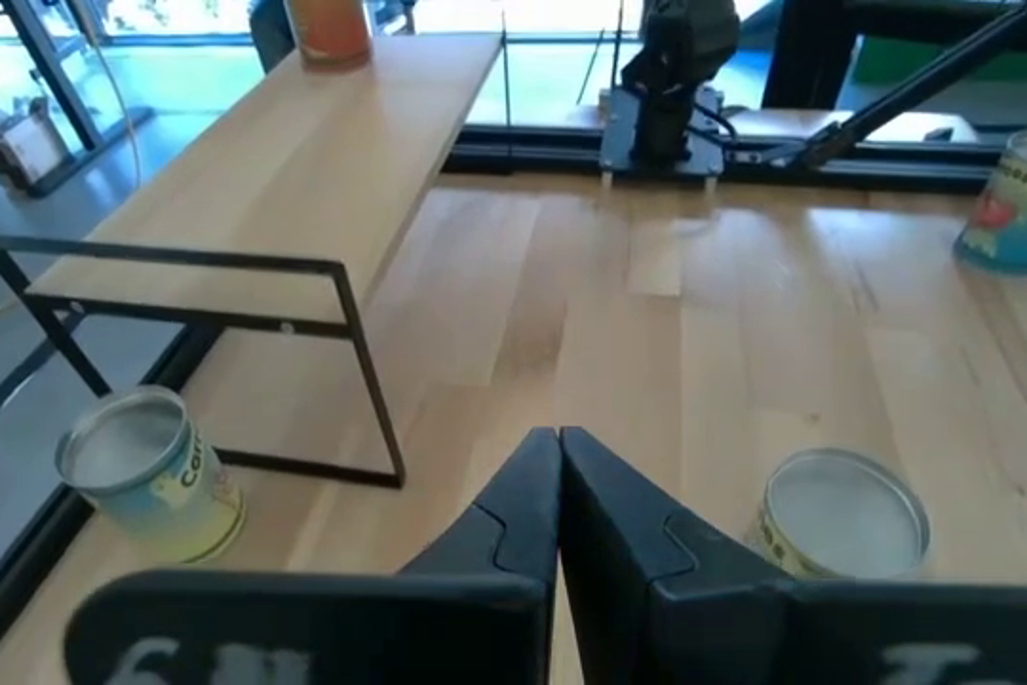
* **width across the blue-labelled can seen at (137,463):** 62mm
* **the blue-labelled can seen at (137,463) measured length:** 111mm
